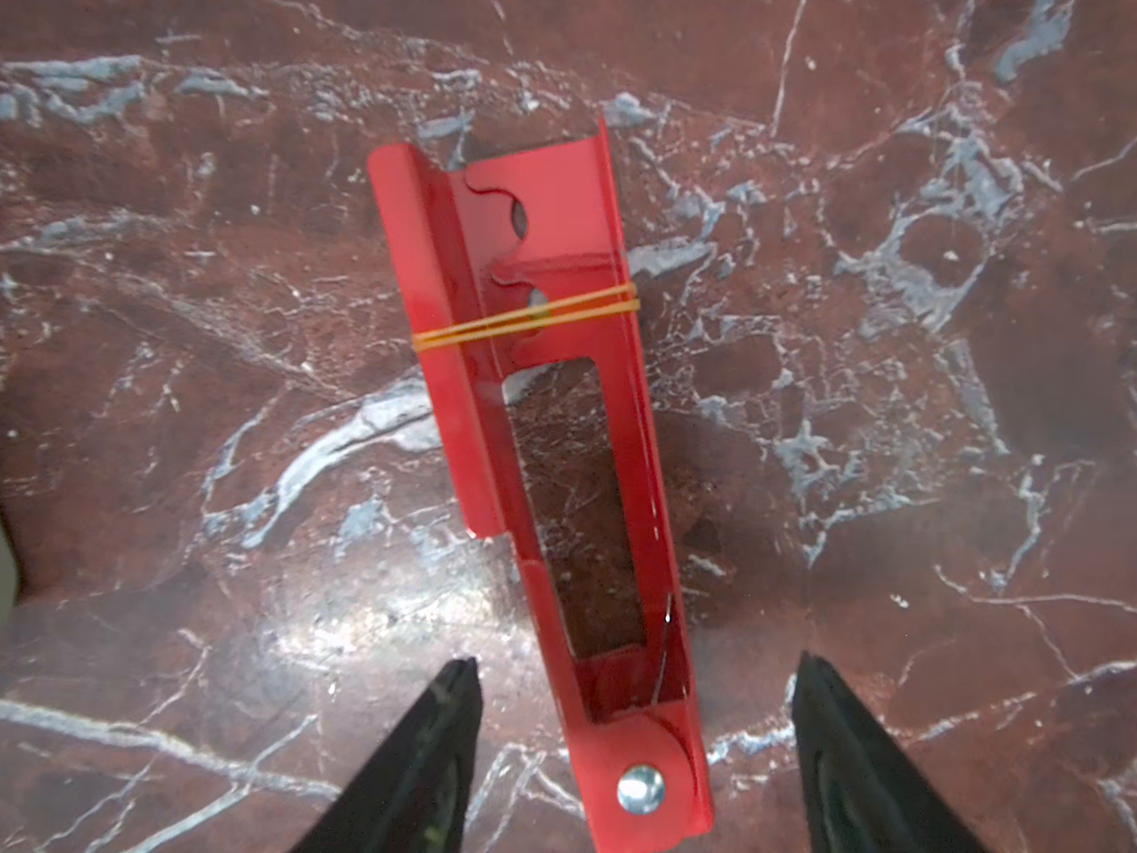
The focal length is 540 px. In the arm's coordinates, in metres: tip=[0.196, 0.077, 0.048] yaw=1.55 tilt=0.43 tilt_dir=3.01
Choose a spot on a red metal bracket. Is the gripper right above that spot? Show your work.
Red metal bracket: at (466, 266)
Where the gripper would land: (629, 588)
Gap right in the picture ≈ -0.037 m
Gap up in the picture ≈ 0.072 m
Picture right, in the arm's axes = (cos(yaw), sin(yaw)) = (cos(1.55), sin(1.55)) = (0.021, 1.000)
Picture up, in the arm's axes = (-sin(yaw), cos(yaw)) = (-1.000, 0.021)
Move = gap right × picture right + gap up × picture up = -0.037 × (0.021, 1.000) + 0.072 × (-1.000, 0.021) = (-0.073, -0.035) m
Goal = tip + move = (0.196, 0.077) + (-0.073, -0.035) = (0.123, 0.042) m
Distance to move = √((-0.073)² + (-0.035)²) = 0.081 m
Lined up (within 0.02 m)? 0.081 ≥ 0.02, so no
